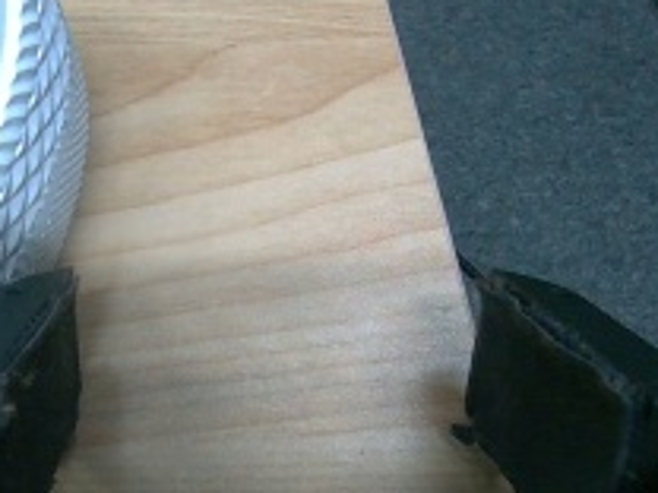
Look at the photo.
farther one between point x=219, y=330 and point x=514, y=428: point x=219, y=330
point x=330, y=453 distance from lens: 10 centimeters
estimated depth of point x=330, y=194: 13 centimeters
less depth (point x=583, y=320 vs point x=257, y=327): point x=583, y=320
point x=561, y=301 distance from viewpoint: 9 centimeters
